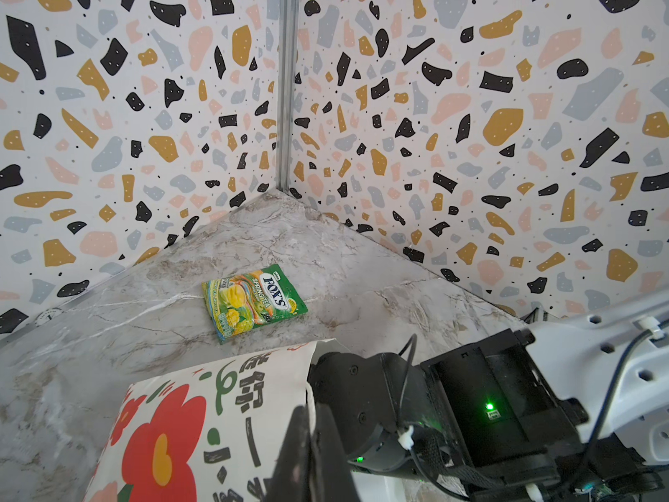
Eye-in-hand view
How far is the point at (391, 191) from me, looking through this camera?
Approximately 29 in
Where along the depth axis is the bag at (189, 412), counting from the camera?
Approximately 8 in
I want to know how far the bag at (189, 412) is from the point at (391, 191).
Approximately 25 in
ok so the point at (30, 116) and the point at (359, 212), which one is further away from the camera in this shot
The point at (359, 212)
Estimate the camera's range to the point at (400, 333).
Approximately 21 in
